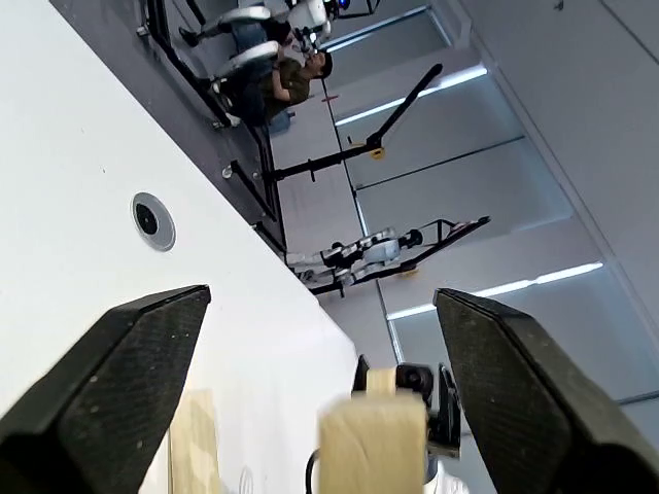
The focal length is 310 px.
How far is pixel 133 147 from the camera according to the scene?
30.9cm

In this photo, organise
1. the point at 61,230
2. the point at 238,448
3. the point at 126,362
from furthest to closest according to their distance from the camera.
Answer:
the point at 238,448 > the point at 61,230 > the point at 126,362

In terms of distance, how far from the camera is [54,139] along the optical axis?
8.85 inches

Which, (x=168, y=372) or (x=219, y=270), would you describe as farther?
(x=219, y=270)

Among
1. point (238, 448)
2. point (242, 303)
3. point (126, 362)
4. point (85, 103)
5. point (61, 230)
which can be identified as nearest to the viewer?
point (126, 362)

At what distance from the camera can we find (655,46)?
1.660 metres

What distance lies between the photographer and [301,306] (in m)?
0.747

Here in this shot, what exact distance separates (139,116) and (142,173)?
2.78 inches

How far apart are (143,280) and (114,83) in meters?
0.201

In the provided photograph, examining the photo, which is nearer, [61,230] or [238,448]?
[61,230]

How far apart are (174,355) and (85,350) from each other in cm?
2.4

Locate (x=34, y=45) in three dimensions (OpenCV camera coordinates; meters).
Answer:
(-0.218, -0.166, 0.224)

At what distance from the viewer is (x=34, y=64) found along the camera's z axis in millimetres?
221

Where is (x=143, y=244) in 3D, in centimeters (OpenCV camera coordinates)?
(-16.9, -2.3, 28.5)

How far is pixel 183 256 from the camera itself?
1.117 ft

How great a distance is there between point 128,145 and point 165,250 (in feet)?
0.344

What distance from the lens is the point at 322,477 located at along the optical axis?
106 mm

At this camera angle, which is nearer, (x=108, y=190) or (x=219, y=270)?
(x=108, y=190)

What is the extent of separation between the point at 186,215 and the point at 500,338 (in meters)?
0.372

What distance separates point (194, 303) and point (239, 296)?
0.364 metres

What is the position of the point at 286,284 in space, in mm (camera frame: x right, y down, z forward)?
(-93, 32, 677)

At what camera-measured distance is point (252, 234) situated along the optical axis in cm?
56.1

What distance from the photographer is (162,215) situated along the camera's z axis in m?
0.322
